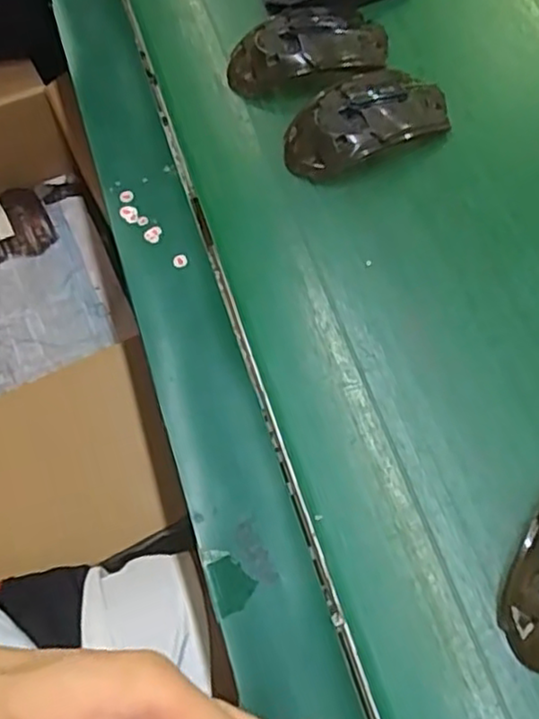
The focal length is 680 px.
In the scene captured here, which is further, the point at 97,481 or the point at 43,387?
the point at 97,481

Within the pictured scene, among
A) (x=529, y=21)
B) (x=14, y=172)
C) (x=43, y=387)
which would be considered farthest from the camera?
(x=14, y=172)

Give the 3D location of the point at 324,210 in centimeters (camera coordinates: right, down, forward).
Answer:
(3.4, -9.1, 40.6)

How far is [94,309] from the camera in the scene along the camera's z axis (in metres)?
0.85

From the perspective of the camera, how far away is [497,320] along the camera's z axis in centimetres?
37.0

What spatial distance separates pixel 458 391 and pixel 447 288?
0.205ft

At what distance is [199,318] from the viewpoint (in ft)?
1.27

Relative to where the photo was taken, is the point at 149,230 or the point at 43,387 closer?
the point at 149,230

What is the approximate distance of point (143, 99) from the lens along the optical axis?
45.6cm

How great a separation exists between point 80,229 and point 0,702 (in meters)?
0.74

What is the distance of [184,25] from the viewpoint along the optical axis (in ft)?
1.57

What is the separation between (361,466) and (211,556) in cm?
8.5

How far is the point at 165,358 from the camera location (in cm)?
38.6

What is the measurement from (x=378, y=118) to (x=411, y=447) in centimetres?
20.0

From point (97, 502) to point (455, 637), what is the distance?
529 millimetres

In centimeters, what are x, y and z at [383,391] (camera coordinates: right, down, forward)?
(6.1, 1.7, 36.0)

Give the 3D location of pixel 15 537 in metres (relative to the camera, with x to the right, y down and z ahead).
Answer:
(-0.266, 0.186, 0.749)

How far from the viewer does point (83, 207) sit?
0.91 metres

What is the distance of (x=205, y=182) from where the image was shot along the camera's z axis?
0.43m

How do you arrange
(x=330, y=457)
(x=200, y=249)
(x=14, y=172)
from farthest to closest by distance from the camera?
(x=14, y=172) → (x=200, y=249) → (x=330, y=457)

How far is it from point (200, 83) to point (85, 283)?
44.8 cm

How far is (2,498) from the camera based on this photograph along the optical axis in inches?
28.78

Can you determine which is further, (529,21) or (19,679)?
(529,21)
